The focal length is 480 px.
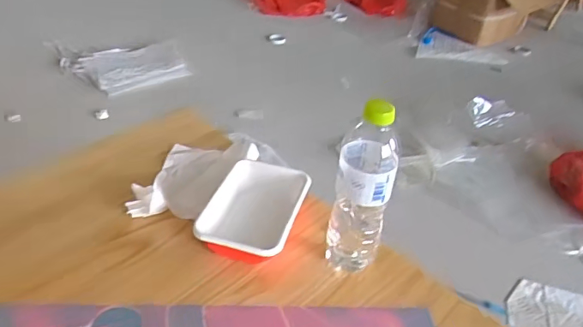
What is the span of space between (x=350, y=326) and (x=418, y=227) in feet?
3.55

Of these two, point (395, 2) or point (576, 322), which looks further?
point (395, 2)

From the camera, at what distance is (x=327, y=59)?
2.37m

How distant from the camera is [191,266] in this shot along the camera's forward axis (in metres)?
0.60

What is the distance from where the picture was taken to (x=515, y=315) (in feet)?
3.75

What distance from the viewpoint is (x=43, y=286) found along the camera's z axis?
22.68 inches

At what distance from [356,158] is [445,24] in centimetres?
174.4

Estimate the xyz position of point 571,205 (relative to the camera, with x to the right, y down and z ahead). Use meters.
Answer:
(0.796, 0.121, 1.375)

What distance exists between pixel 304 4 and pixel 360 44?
1.139 ft

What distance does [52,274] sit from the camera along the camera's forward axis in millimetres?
592

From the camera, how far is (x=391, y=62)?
2.16 m

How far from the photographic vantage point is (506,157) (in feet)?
4.68

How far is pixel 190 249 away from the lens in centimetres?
61.9

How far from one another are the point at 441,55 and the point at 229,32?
45.13 inches

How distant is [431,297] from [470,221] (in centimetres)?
89.3

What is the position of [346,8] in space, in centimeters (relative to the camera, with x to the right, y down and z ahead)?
(27.2, -76.1, 237.8)

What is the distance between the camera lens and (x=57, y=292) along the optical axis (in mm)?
571

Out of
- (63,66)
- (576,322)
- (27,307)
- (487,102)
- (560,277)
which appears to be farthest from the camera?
(63,66)

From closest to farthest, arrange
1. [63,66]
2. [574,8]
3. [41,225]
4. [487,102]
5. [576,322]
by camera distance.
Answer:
[41,225] < [576,322] < [487,102] < [63,66] < [574,8]

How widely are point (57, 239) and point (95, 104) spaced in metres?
1.19

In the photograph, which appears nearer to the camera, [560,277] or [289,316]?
[289,316]

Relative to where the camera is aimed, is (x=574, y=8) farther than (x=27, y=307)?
Yes

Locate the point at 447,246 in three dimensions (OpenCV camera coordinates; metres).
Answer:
(0.484, 0.260, 1.504)
